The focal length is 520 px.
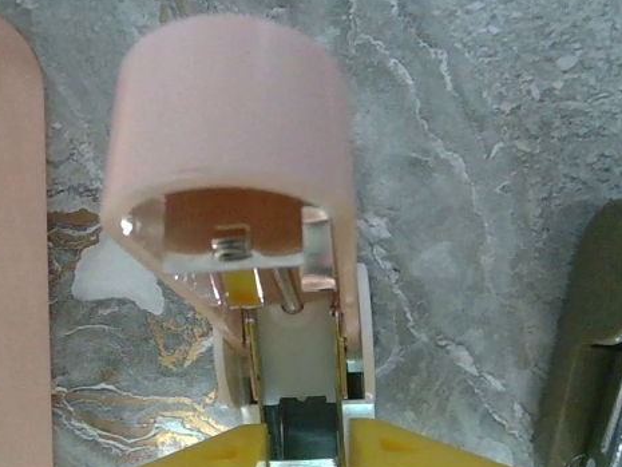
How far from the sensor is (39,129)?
10.8 cm

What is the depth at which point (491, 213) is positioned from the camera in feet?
0.349

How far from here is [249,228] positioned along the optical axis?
0.052 meters

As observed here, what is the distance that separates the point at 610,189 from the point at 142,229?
94 mm

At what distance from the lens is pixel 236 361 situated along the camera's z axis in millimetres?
91

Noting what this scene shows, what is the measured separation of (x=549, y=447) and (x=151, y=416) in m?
0.086

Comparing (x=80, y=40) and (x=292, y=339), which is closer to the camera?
(x=292, y=339)

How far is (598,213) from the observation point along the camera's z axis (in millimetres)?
98

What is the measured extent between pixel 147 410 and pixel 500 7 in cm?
11.3

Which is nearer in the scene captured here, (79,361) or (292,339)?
(292,339)

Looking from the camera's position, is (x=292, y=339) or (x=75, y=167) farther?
(x=75, y=167)

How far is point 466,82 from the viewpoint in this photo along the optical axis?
104 millimetres

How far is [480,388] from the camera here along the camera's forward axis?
0.362ft

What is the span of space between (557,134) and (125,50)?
3.53 inches

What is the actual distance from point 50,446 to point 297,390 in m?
0.065

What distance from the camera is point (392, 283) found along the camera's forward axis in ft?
0.360

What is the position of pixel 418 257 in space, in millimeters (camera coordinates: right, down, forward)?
(22, 5, 109)

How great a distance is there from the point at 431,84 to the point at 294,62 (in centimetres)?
6.5

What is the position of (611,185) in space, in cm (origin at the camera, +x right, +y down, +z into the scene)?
(6.0, -1.0, 10.4)

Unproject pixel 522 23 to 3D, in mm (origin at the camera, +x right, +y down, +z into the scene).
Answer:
(41, -41, 102)

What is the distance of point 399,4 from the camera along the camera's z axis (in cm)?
10.4
